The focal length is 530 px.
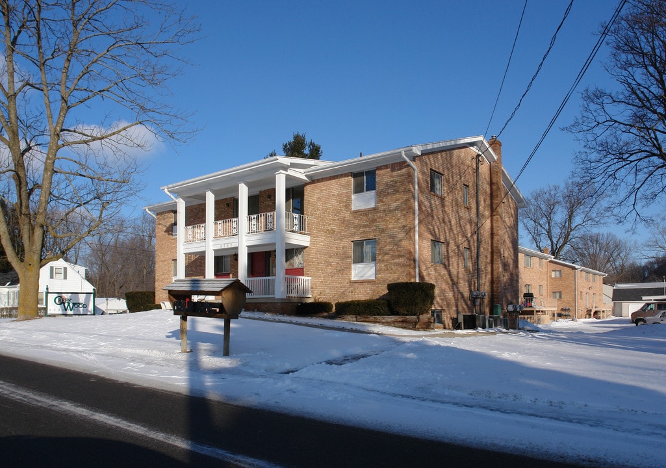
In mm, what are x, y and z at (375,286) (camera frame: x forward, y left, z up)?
(21281, -1717, -2121)

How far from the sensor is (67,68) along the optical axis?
806 inches

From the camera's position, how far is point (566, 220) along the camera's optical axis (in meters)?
57.5

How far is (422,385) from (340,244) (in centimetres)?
1442

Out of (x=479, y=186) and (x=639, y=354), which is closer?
(x=639, y=354)

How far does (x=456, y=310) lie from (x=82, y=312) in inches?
809

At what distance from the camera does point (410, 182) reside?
67.9 feet

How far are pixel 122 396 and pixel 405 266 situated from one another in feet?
45.7

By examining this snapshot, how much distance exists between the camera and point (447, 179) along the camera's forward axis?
23.3 m

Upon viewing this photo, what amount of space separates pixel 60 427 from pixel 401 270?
15552mm

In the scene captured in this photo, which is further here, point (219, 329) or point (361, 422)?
point (219, 329)

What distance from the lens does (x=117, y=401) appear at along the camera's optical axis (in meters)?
7.48

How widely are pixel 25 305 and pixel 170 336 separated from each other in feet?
32.0

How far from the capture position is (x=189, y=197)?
2775cm

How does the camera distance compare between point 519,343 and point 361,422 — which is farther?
point 519,343

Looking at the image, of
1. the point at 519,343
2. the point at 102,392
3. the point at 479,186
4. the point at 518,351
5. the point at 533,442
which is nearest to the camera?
the point at 533,442

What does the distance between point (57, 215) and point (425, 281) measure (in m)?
24.8

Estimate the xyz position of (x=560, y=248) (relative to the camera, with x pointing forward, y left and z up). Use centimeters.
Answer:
(5750, -2461, -158)

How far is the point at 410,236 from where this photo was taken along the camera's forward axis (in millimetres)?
20516

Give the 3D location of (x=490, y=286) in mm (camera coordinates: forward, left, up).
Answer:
(26328, -7822, -2591)

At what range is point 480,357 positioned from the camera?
33.7ft

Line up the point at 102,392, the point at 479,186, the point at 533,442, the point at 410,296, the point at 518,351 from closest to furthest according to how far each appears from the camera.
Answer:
the point at 533,442 < the point at 102,392 < the point at 518,351 < the point at 410,296 < the point at 479,186

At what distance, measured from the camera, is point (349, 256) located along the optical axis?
22219 millimetres
